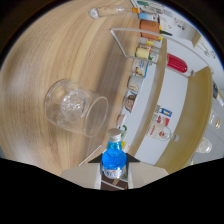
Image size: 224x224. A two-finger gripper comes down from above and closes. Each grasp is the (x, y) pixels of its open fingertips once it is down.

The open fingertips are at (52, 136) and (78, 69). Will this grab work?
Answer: No

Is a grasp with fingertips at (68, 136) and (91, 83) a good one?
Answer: Yes

